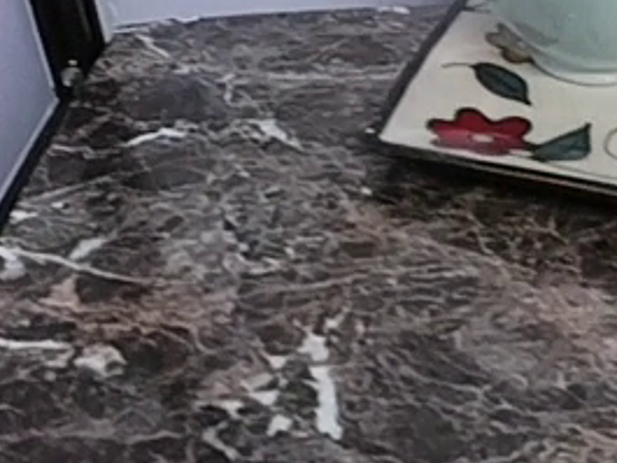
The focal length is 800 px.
- What is the distance between pixel (452, 33) and pixel (171, 175), measured point to point? Use centimetres.
- 13.9 centimetres
- What's the 3D distance pixel (43, 122) to pixel (261, 268)? Use centimetres.
- 20.2 centimetres
- Is it the case that pixel (261, 268) is closer to the camera than pixel (250, 66)?
- yep
- Can you tell how far pixel (240, 240) is from the camera? Use centimetres.
- 27.9 centimetres
- Tell me the distance from the viewpoint to pixel (43, 122). Use centimetres.
- 40.9 centimetres
- distance camera pixel (485, 191)
Use centimetres.
- 28.6 centimetres
